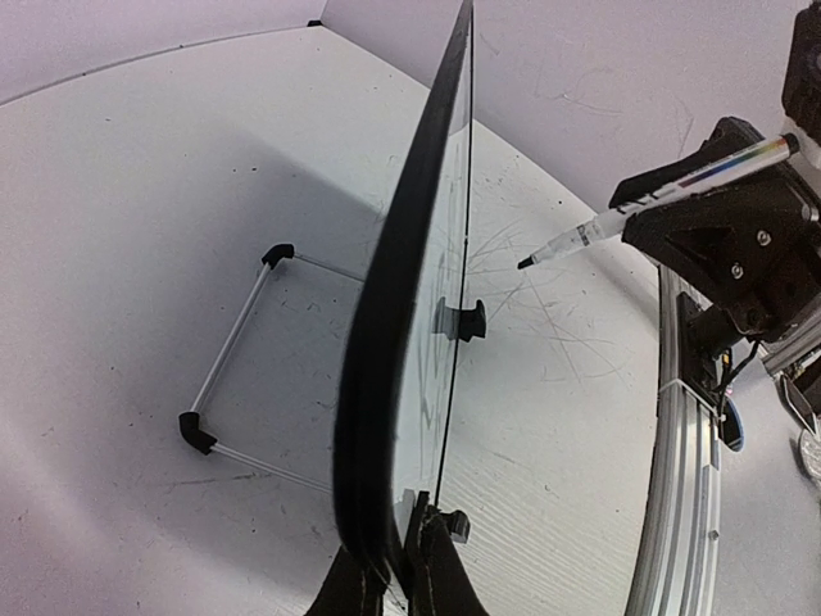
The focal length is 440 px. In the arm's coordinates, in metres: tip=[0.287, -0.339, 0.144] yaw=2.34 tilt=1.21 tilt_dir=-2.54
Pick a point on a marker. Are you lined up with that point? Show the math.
Marker: pixel (667, 186)
Where the gripper would land, going straight down: (288, 570)
Offset right in the picture ≈ 0.086 m
Offset up in the picture ≈ 0.106 m
Picture right, in the arm's axes = (cos(yaw), sin(yaw)) = (cos(2.34), sin(2.34)) = (-0.696, 0.718)
Picture up, in the arm's axes = (-sin(yaw), cos(yaw)) = (-0.718, -0.696)
Move = offset right · picture right + offset up · picture up = 0.086 · (-0.696, 0.718) + 0.106 · (-0.718, -0.696) = (-0.136, -0.012) m
Goal = tip + move = (0.287, -0.339) + (-0.136, -0.012) = (0.151, -0.351) m
Length of the move = √((-0.136)² + (-0.012)²) = 0.137 m
Lined up (within 0.02 m)? 0.137 ≥ 0.02, so no
